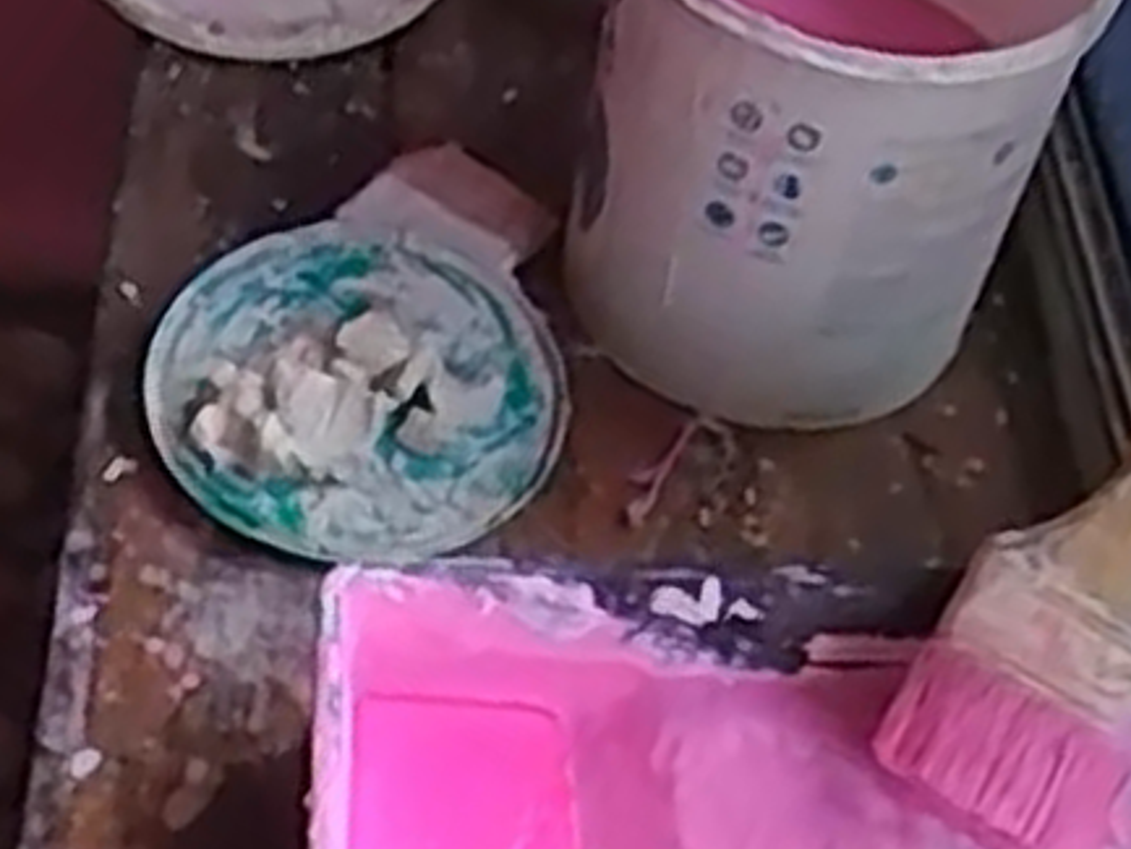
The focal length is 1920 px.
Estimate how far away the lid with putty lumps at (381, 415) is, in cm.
74.5
